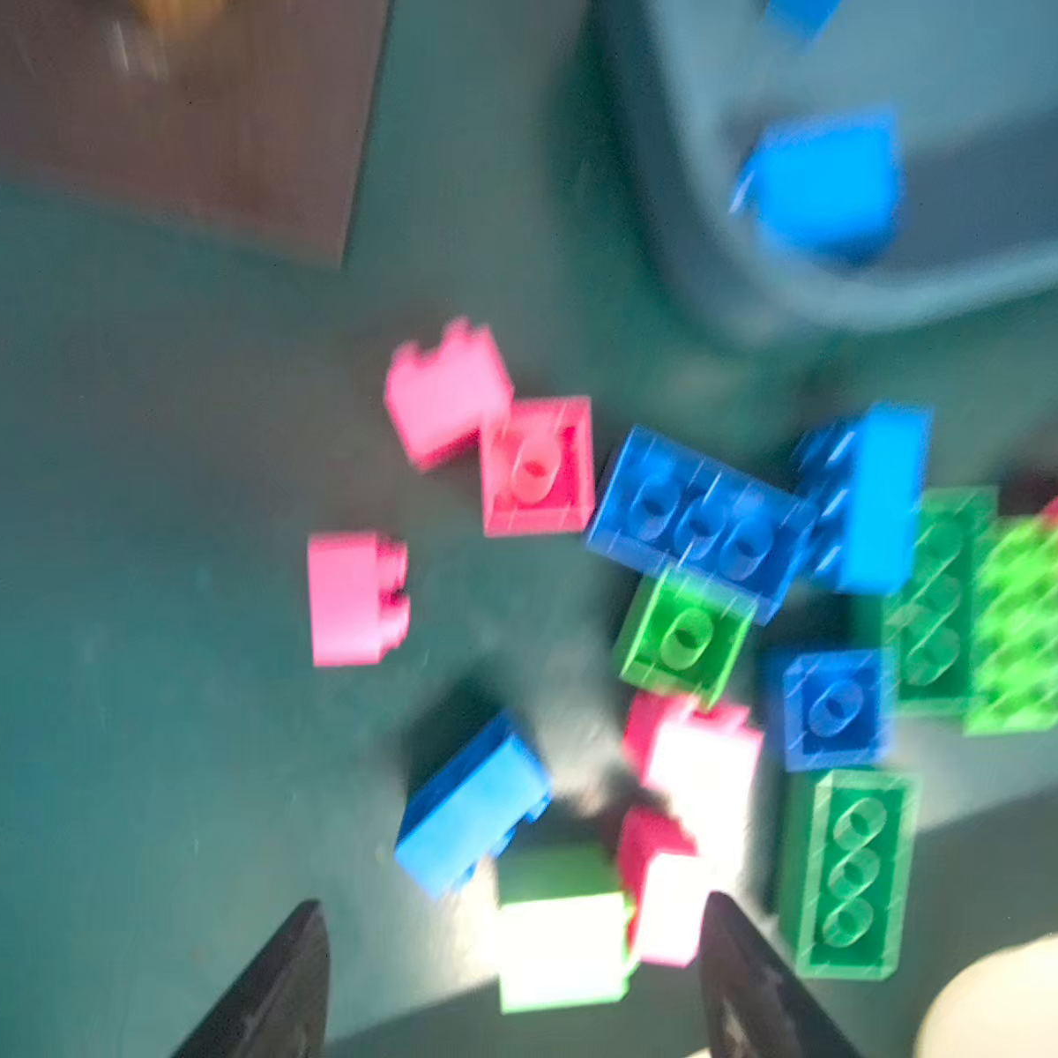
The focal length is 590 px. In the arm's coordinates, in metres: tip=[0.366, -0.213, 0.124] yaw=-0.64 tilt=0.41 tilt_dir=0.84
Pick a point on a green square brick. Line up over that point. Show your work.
Green square brick: pixel (678, 641)
Where the gripper would land: (495, 697)
Offset right in the picture ≈ 0.057 m
Offset up in the picture ≈ 0.022 m
Picture right, in the arm's axes = (cos(yaw), sin(yaw)) = (cos(-0.64), sin(-0.64)) = (0.802, -0.597)
Picture up, in the arm's axes = (-sin(yaw), cos(yaw)) = (0.597, 0.802)
Move = offset right × picture right + offset up × picture up = 0.057 × (0.802, -0.597) + 0.022 × (0.597, 0.802) = (0.059, -0.016) m
Goal = tip + move = (0.366, -0.213) + (0.059, -0.016) = (0.425, -0.229) m
Length of the move = √(0.059² + (-0.016)²) = 0.061 m
Lined up before the move (within 0.02 m)? 0.061 ≥ 0.02, so no
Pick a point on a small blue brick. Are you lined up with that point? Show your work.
Small blue brick: pixel (831, 692)
Where the gripper would land: (495, 697)
Offset right in the picture ≈ 0.109 m
Offset up in the picture ≈ 0.006 m
Picture right, in the arm's axes = (cos(yaw), sin(yaw)) = (cos(-0.64), sin(-0.64)) = (0.802, -0.597)
Picture up, in the arm's axes = (-sin(yaw), cos(yaw)) = (0.597, 0.802)
Move = offset right × picture right + offset up × picture up = 0.109 × (0.802, -0.597) + 0.006 × (0.597, 0.802) = (0.091, -0.060) m
Goal = tip + move = (0.366, -0.213) + (0.091, -0.060) = (0.457, -0.273) m
Length of the move = √(0.091² + (-0.060)²) = 0.109 m
Lined up (within 0.02 m)? 0.109 ≥ 0.02, so no
